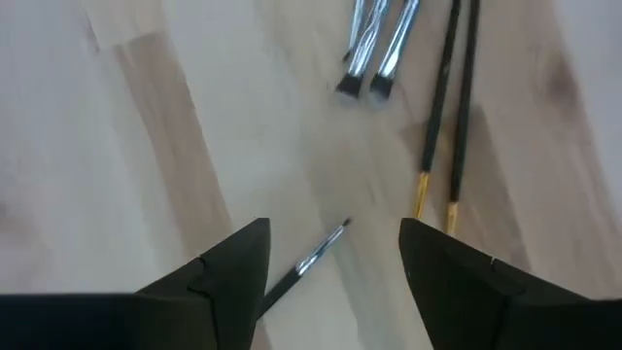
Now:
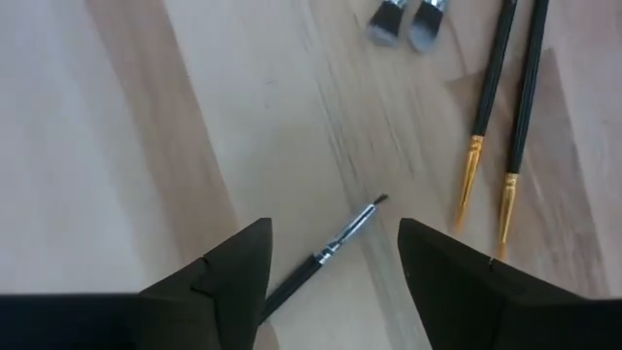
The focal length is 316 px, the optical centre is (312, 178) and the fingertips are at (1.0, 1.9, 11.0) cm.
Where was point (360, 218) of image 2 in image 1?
[332, 236]
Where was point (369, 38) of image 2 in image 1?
[337, 99]
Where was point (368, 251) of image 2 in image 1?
[340, 264]
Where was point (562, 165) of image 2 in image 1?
[494, 196]
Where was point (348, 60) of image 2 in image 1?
[322, 115]
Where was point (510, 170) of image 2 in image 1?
[452, 201]
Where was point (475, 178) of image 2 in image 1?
[424, 205]
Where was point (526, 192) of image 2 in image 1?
[467, 217]
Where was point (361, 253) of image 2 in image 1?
[334, 265]
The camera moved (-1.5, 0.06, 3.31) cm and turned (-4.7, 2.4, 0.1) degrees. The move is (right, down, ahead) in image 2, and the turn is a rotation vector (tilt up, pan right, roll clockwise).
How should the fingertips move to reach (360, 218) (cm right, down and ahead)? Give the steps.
In image 1: (332, 236)
Lens distortion: small
Corrected for the turn = (332, 236) rotated by (4.7, -2.4, -0.1) degrees = (319, 209)
Shift in x = 319 − 360 = -41 px
Pixels from centre = 319 − 312 = 7 px
Depth = (focal length × move right − pixels from centre × move ahead) / shift = (316 × (-1.5) − 7 × 3.31) / (-41) = (-474 − 23.17) / (-41) = -497.17 / (-41) = 12.1 cm
Right of the camera = (x − centre x) × depth / focal length = (360 − 312) × 12.1 / 316 = 1.8 cm
Down from the camera = (y − centre y) × depth / focal length = (218 − 178) × 12.1 / 316 = 1.5 cm
From the fingertips = (right, down, depth) − fingertips = (1.8, 1.5, 12.1) − (1.0, 1.9, 11.0) = (0.8, -0.4, 1.1) cm
Would closing now pinch that exact spot? maybe
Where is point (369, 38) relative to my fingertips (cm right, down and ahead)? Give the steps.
In image 1: (337, 99)
Lens distortion: small
Corrected for the turn = (337, 99) rotated by (4.7, -2.4, -0.1) degrees = (324, 71)
Shift in x = 324 − 369 = -45 px
Pixels from centre = 324 − 312 = 12 px
Depth = (focal length × move right − pixels from centre × move ahead) / shift = (316 × (-1.5) − 12 × 3.31) / (-45) = (-474 − 39.72) / (-45) = -513.72 / (-45) = 11.4 cm
Right of the camera = (x − centre x) × depth / focal length = (369 − 312) × 11.4 / 316 = 2.1 cm
Down from the camera = (y − centre y) × depth / focal length = (38 − 178) × 11.4 / 316 = -5.1 cm
From the fingertips = (right, down, depth) − fingertips = (2.1, -5.1, 11.4) − (1.0, 1.9, 11.0) = (1.1, -7.0, 0.4) cm
Would closing now pinch that exact spot? no
